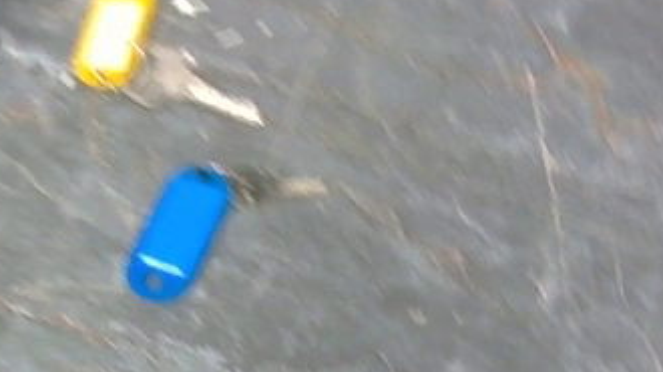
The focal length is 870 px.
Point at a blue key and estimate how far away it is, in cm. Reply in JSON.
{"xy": [177, 232], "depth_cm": 27.4}
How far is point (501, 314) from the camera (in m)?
0.257
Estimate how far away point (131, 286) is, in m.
0.272
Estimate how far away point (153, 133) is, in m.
0.294
